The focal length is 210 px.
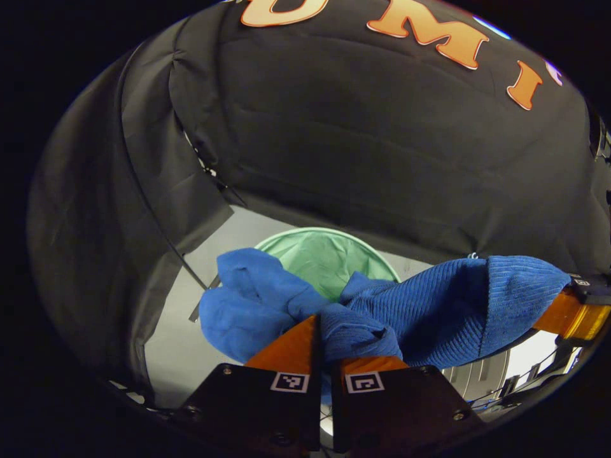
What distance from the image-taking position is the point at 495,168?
1.568 ft

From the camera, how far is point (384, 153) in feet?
2.013

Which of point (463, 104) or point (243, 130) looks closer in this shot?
point (463, 104)

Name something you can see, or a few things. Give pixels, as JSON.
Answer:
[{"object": "blue garment", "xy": [432, 305]}, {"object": "green hamper", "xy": [330, 252]}]

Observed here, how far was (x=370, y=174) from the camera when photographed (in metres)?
0.706

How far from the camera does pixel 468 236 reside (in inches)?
31.91

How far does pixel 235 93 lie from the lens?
1.741 ft

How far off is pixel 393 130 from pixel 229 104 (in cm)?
58.6

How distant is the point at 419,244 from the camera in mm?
980

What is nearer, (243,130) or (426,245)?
(243,130)

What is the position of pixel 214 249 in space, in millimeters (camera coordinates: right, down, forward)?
(-484, 117, 993)

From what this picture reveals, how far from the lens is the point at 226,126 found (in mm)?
670

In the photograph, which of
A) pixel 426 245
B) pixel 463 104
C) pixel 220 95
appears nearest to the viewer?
pixel 463 104

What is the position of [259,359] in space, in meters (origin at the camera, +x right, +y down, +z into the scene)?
(-0.027, 0.078, 0.085)

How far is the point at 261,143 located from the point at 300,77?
12.96 inches

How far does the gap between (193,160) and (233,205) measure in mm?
433

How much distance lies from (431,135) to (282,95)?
49.9 cm

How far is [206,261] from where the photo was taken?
94.6 centimetres
